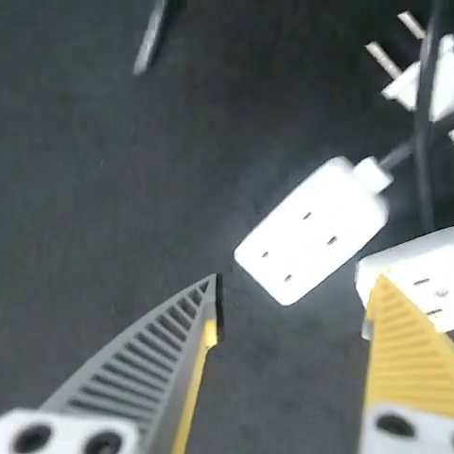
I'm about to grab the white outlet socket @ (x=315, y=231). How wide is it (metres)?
Looks like 0.031 metres.
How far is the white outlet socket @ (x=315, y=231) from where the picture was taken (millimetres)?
Maybe 148 millimetres.
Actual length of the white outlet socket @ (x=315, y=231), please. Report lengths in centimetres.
It's 5.9 centimetres long.
